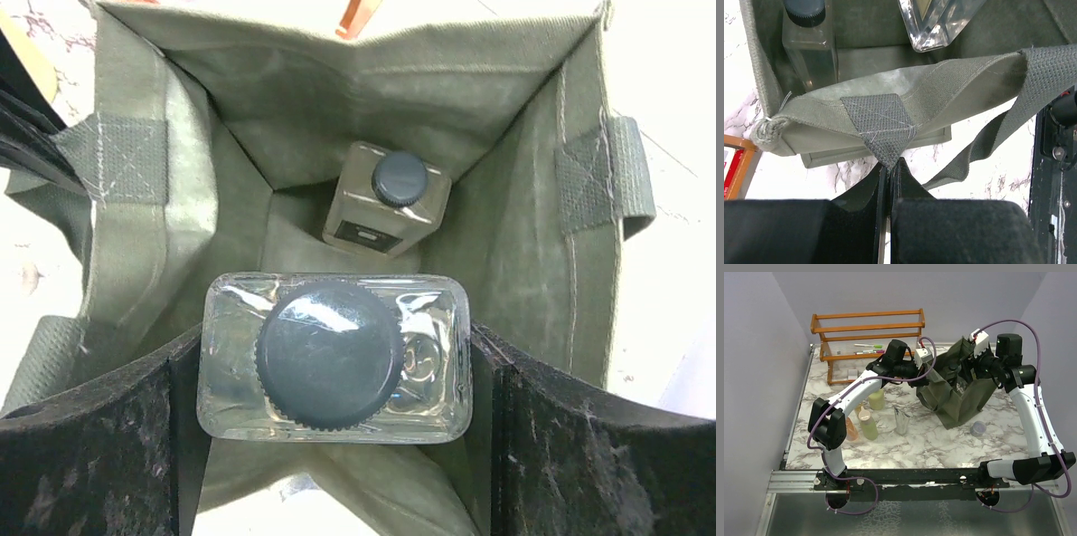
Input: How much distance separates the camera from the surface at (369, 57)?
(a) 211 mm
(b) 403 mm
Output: a
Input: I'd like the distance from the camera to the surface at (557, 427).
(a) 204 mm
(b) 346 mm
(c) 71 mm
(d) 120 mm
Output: c
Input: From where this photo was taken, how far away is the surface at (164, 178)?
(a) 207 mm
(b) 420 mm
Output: a
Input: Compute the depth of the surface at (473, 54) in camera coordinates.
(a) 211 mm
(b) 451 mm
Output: a
